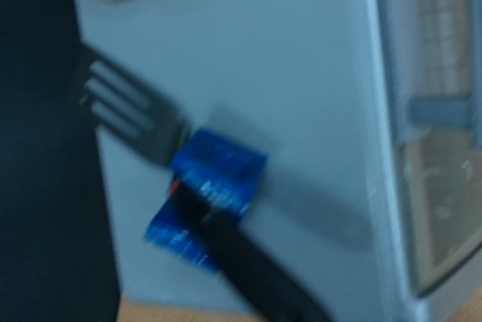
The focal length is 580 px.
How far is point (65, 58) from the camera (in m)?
0.53
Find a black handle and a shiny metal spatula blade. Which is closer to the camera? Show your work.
Black handle: at (269, 288), depth ≈ 24.1 cm
Shiny metal spatula blade: at (120, 101), depth ≈ 34.5 cm
Comparison: 24.1 < 34.5
Answer: black handle
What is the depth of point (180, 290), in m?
0.35
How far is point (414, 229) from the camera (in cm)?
28.9
